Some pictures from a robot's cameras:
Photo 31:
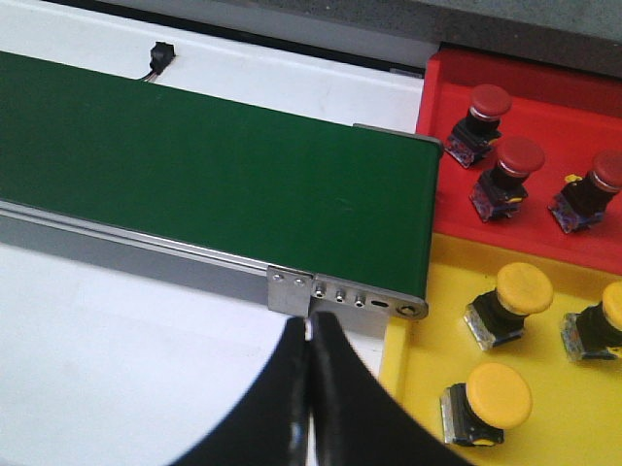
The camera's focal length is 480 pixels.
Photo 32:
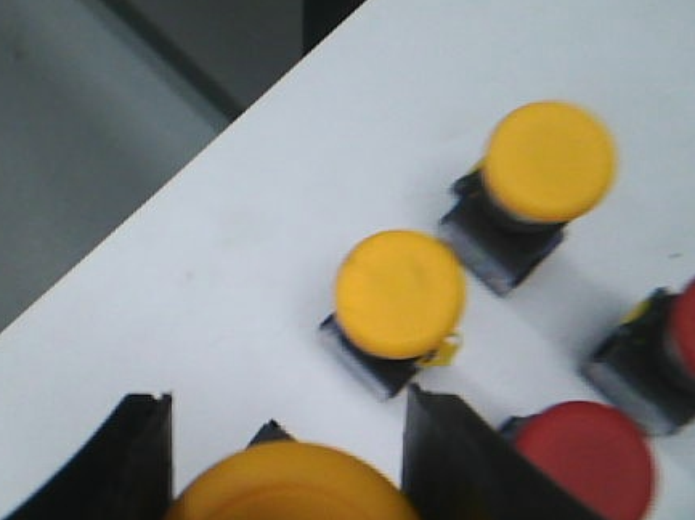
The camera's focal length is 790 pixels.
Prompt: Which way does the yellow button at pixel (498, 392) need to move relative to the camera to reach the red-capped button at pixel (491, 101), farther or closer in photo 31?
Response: Farther.

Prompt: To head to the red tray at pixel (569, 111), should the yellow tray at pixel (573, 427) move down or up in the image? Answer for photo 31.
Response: Up.

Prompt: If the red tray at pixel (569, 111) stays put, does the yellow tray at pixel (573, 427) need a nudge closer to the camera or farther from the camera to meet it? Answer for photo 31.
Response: Farther.

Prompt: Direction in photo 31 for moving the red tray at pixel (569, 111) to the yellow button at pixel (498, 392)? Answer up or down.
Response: Down.

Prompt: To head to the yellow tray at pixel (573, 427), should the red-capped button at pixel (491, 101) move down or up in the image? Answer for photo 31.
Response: Down.

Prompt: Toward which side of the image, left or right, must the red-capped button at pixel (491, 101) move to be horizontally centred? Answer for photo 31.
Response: Left.

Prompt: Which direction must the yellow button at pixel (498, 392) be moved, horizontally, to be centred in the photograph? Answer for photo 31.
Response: Left.

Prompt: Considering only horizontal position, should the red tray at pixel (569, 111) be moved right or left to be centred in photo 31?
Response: Left.

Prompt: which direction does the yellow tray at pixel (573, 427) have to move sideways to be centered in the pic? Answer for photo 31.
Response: Left.

